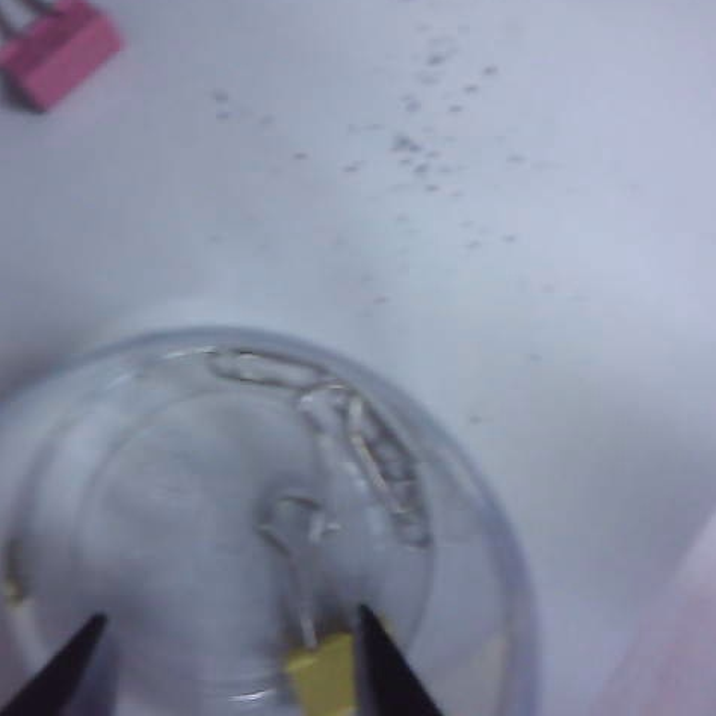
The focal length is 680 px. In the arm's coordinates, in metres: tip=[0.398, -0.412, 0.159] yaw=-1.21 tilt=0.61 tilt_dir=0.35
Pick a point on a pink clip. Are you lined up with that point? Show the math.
Pink clip: at (68, 40)
Spot straight below the gripper: (260, 543)
Error right in the picture ≈ -0.045 m
Error up in the picture ≈ 0.115 m
Picture right, in the arm's axes = (cos(yaw), sin(yaw)) = (cos(-1.21), sin(-1.21)) = (0.353, -0.936)
Picture up, in the arm's axes = (-sin(yaw), cos(yaw)) = (0.936, 0.353)
Move = error right * picture right + error up * picture up = -0.045 * (0.353, -0.936) + 0.115 * (0.936, 0.353) = (0.092, 0.083) m
Target = tip + move = (0.398, -0.412) + (0.092, 0.083) = (0.490, -0.329) m
Length of the move = sqrt(0.092^2 + 0.083^2) = 0.124 m
Lined up (within 0.02 m)? 0.124 >= 0.02, so no
